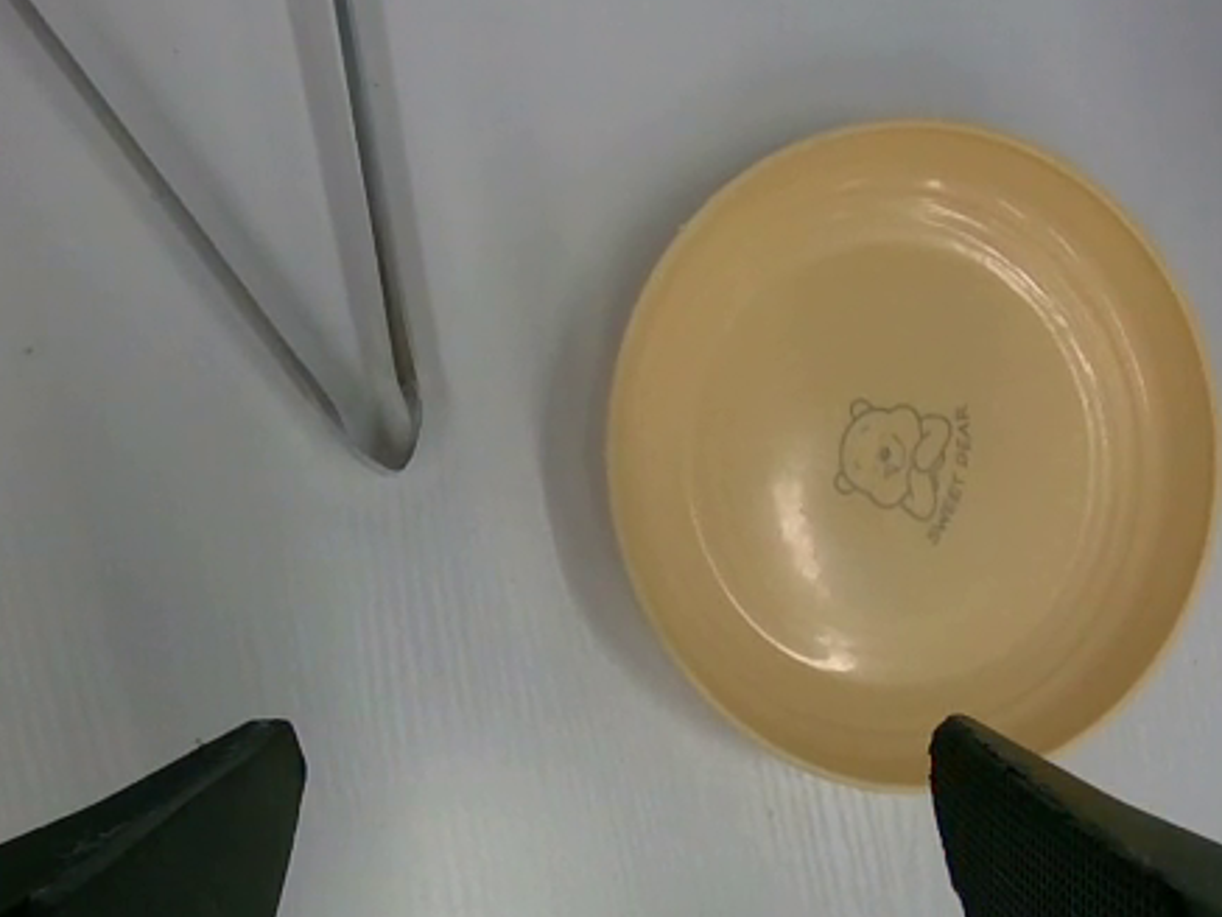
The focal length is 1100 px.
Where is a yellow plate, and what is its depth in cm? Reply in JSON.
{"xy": [915, 429], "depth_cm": 34.4}
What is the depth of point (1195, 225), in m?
0.366
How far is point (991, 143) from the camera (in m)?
0.323
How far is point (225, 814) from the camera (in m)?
0.123
